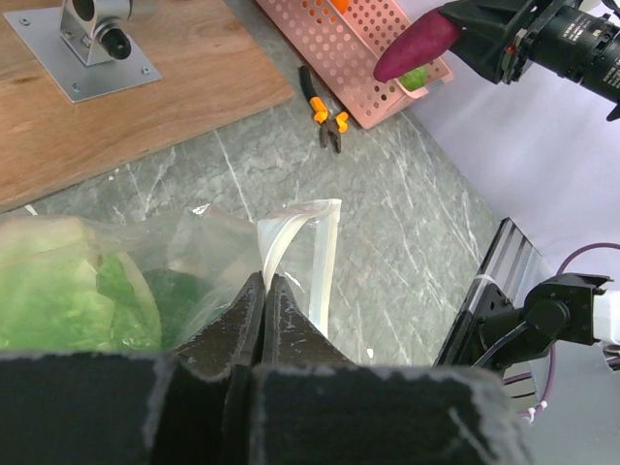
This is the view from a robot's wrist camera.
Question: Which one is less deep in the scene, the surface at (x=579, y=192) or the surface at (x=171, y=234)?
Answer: surface at (x=171, y=234)

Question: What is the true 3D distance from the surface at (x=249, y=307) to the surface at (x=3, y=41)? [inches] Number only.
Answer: 14.9

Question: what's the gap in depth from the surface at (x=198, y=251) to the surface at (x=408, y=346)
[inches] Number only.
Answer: 4.8

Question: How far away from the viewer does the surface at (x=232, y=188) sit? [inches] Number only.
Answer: 16.9

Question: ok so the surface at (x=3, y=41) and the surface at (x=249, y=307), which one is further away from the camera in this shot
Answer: surface at (x=3, y=41)

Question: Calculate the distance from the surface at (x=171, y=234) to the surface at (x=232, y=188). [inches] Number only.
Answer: 3.8

